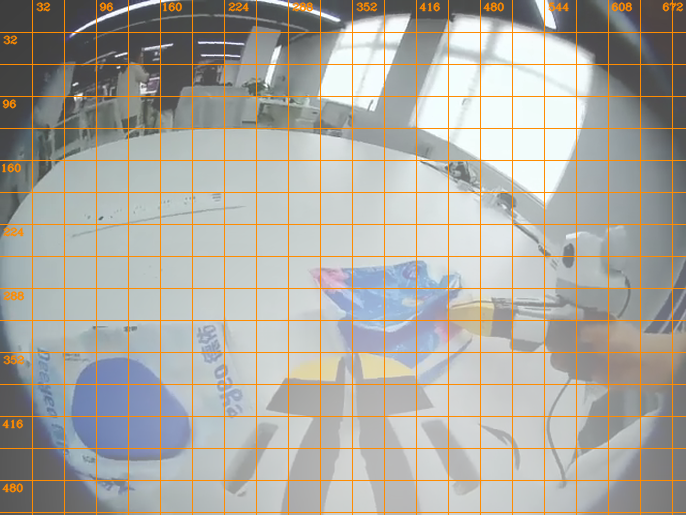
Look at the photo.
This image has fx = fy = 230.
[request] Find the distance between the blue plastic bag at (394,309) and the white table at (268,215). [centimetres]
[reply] 21.1 centimeters
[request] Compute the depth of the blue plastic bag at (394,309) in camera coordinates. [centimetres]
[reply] 16.8 centimeters
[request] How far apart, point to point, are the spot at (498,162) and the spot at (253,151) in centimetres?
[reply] 211.7 centimeters
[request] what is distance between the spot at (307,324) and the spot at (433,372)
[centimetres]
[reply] 11.4 centimeters
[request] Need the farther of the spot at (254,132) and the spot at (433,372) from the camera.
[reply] The spot at (254,132)
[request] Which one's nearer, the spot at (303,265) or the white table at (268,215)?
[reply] The spot at (303,265)
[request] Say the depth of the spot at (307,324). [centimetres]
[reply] 18.0 centimeters
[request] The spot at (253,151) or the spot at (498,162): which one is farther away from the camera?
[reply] The spot at (498,162)
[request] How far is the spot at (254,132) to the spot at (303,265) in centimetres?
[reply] 68.4 centimeters
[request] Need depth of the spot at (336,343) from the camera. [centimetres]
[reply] 17.4 centimeters
